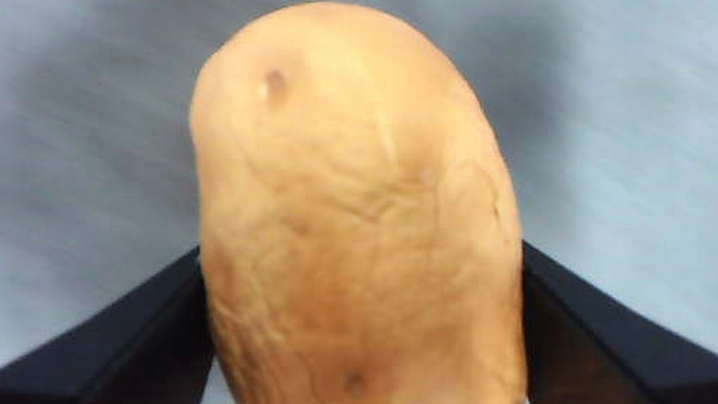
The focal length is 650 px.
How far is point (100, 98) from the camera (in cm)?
15.4
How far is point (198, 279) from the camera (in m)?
0.111
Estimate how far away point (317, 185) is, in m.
0.091
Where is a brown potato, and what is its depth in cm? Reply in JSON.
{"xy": [362, 233], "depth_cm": 9.1}
